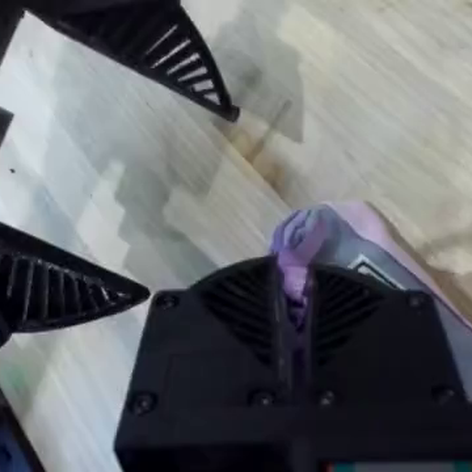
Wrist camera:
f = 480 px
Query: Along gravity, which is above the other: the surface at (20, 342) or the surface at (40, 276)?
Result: the surface at (40, 276)
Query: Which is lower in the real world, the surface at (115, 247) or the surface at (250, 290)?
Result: the surface at (115, 247)
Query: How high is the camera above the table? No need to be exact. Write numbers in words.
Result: twenty-six centimetres
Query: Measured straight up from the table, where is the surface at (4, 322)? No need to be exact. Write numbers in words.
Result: thirteen centimetres
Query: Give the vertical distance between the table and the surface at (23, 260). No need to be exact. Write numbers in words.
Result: twelve centimetres
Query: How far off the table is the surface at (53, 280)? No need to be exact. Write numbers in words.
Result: eleven centimetres
